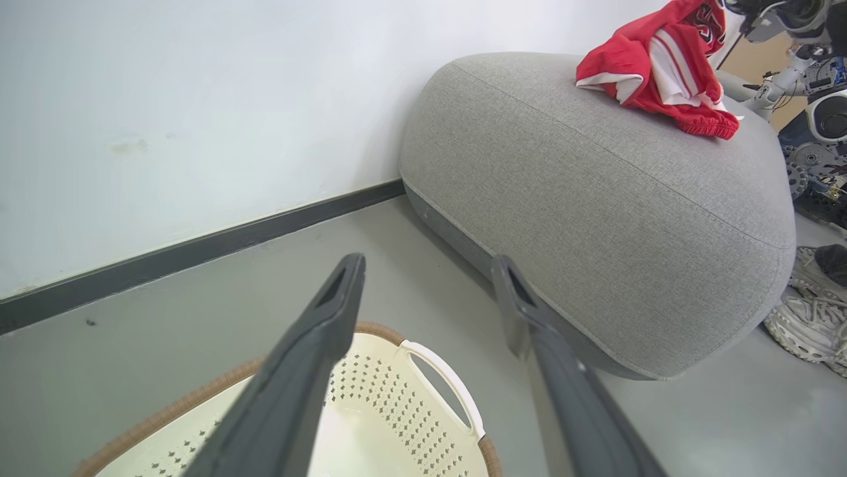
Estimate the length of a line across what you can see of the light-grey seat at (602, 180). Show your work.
Actual size ~ 51.5 cm
Edges: (454, 60), (767, 313)
Size in pixels = sqrt((767 - 454)**2 + (313 - 60)**2) = 402 px
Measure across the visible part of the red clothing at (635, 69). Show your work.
Actual size ~ 16.2 cm
Edges: (576, 69), (712, 69)
Size in pixels = 712 - 576 = 136 px
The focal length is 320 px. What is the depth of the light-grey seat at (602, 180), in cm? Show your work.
Distance = focal length * actual size / size in pixels = 320 * 51.5 / 402 = 41.0 cm
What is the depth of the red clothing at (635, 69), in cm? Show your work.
Distance = focal length * actual size / size in pixels = 320 * 16.2 / 136 = 38.1 cm
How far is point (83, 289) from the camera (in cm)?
38.4
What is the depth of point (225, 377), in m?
0.252
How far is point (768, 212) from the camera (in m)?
0.335
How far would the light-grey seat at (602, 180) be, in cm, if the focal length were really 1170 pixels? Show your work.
Distance = focal length * actual size / size in pixels = 1170 * 51.5 / 402 = 149.9 cm
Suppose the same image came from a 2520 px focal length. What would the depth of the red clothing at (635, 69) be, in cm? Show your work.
Distance = focal length * actual size / size in pixels = 2520 * 16.2 / 136 = 300.2 cm
